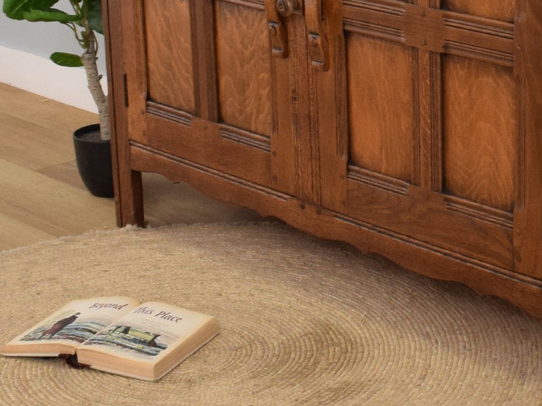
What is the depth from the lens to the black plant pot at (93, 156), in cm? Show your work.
Edges: (89, 124), (98, 196)
True size parallel to the image plane ~ 18.2 cm
Apparent size = sqrt((98 - 89)**2 + (196 - 124)**2) = 73 px
Focal length ~ 1270 px
Distance = focal length * true size / apparent size = 1270 * 18.2 / 73 = 316.6 cm
